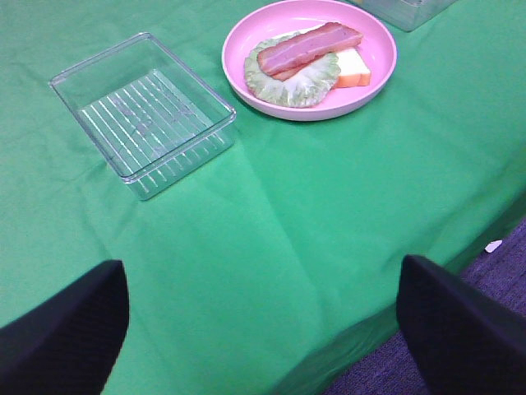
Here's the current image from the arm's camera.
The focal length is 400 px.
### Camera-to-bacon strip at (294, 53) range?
roughly 48.6 cm

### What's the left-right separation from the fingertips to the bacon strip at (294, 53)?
4.5 cm to the right

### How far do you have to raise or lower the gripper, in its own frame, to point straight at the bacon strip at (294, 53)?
4.1 cm up

